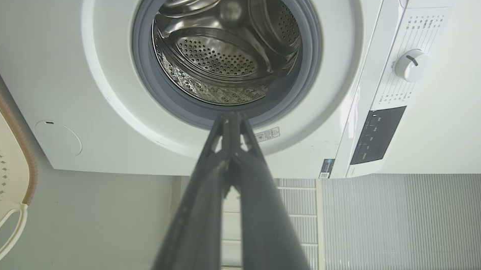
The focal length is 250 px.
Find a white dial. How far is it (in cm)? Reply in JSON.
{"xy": [411, 65], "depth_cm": 42.9}
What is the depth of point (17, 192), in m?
0.41
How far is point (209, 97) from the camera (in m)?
0.56
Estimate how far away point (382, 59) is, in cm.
44.1
